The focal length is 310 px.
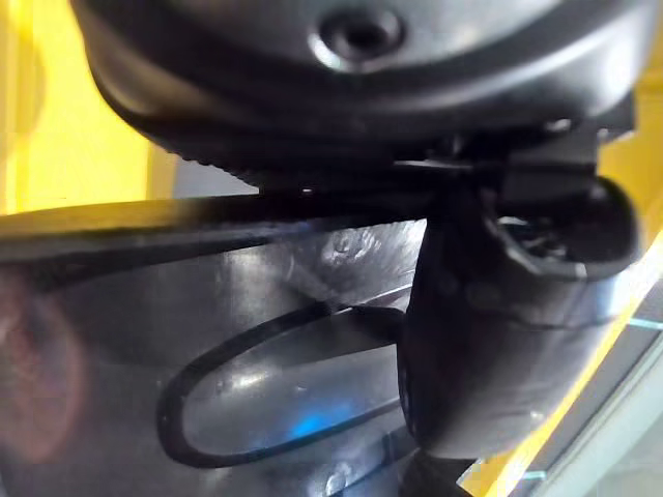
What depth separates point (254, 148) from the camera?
0.181ft

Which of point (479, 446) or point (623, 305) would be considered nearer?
point (623, 305)

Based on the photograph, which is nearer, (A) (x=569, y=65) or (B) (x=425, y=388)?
(A) (x=569, y=65)

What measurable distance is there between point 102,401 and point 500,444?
0.295 ft

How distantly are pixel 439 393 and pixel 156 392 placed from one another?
6.5 cm

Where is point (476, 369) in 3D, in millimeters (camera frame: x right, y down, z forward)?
(25, 19, 60)

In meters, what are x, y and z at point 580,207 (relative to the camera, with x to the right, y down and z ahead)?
(0.038, -0.010, 0.050)

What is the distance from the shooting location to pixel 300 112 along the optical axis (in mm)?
46

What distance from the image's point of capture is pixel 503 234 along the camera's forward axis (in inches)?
1.91

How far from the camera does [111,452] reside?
7.1 cm

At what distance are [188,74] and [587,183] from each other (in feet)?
0.203

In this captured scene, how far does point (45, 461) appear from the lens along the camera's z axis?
6.5 cm

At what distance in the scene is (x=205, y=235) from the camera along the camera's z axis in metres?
0.064

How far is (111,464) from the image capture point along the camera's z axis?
7.2 cm

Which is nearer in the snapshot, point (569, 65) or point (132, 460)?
point (569, 65)

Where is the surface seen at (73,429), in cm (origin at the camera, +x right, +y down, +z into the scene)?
(-5.8, 3.4, 6.6)

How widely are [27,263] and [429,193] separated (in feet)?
0.261

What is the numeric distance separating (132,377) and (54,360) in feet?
0.046

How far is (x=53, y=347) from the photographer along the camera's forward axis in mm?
59

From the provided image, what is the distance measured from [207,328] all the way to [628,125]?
8.7 centimetres

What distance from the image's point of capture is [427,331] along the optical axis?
0.226 ft
